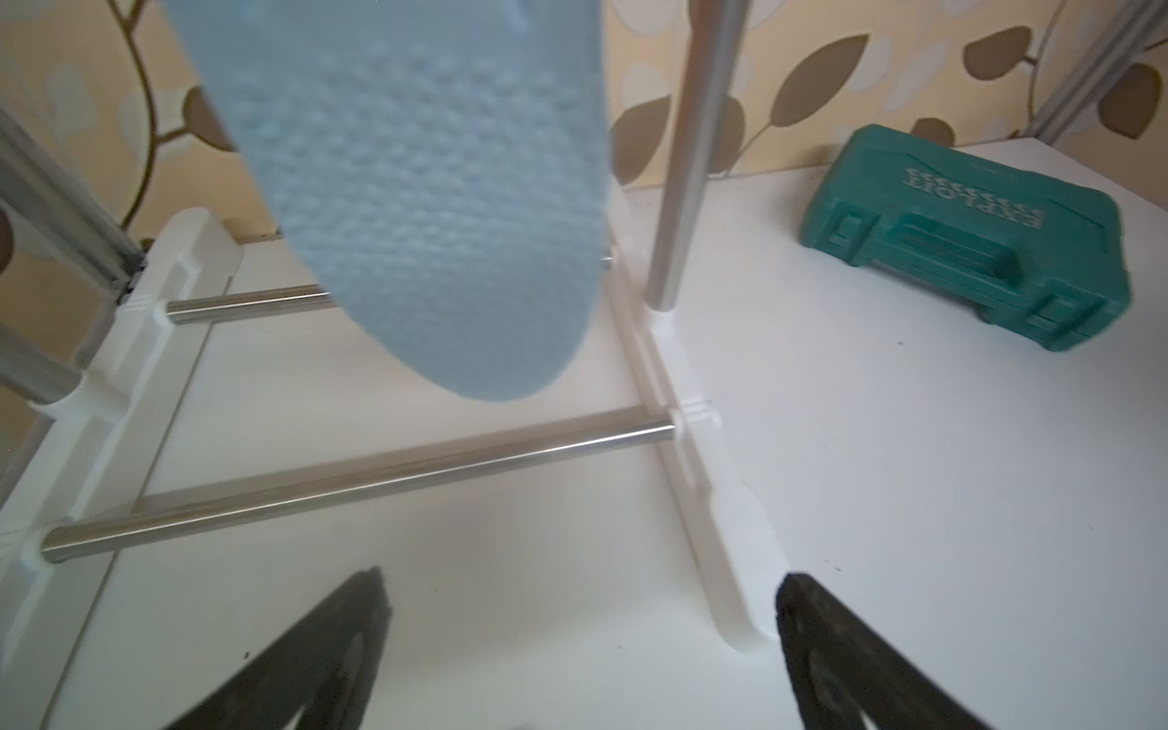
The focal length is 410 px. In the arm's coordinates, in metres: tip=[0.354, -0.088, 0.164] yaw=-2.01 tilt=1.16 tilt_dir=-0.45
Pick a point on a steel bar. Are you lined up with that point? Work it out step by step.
Steel bar: at (156, 523)
Going straight down, the gripper lands at: (574, 666)
Error right in the image ≈ -0.239 m
Error up in the image ≈ 0.060 m
Image right, in the arm's axes = (cos(yaw), sin(yaw)) = (cos(-2.01), sin(-2.01)) = (-0.425, -0.905)
Image up, in the arm's axes = (-sin(yaw), cos(yaw)) = (0.905, -0.425)
Move = error right × image right + error up × image up = -0.239 × (-0.425, -0.905) + 0.060 × (0.905, -0.425) = (0.156, 0.191) m
New position = tip + move = (0.354, -0.088) + (0.156, 0.191) = (0.510, 0.103) m
Distance to move = √(0.156² + 0.191²) = 0.247 m
Lined up (within 0.02 m)? 0.247 ≥ 0.02, so no
